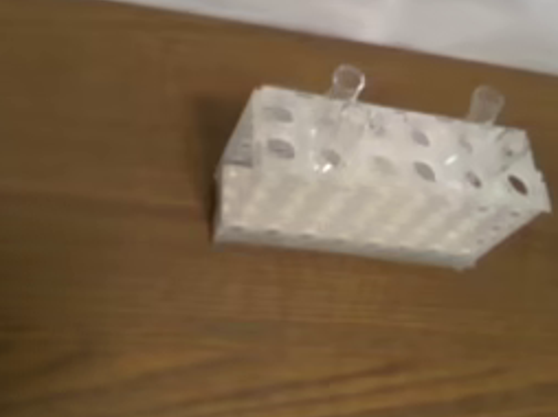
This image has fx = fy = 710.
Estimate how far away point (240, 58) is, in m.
0.528
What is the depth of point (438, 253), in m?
0.463
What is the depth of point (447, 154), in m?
0.415
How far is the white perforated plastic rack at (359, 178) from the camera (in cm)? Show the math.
Physical span ≈ 19.2 cm
Edge pixels: (227, 147), (544, 183)
Span in pixels = sqrt((544 - 227)^2 + (183 - 147)^2) = 319 px
Distance from the camera = focal length * physical span / span in pixels = 710 * 19.2 / 319 = 42.7 cm
